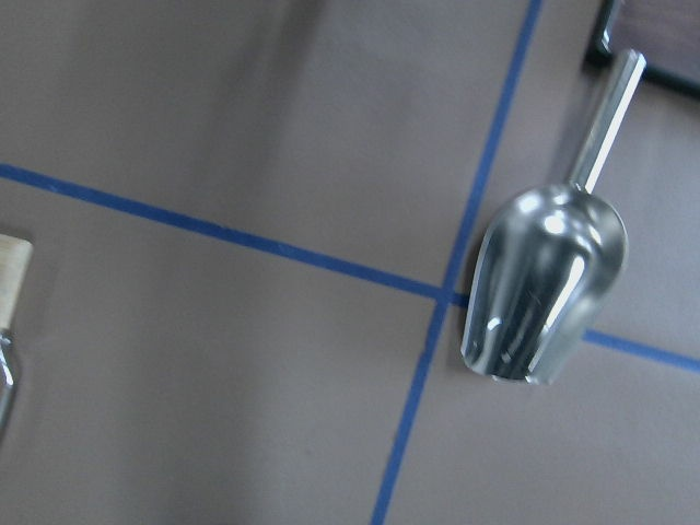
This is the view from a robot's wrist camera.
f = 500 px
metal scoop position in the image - (x=545, y=281)
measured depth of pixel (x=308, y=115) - 15 in
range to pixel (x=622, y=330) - 15 in
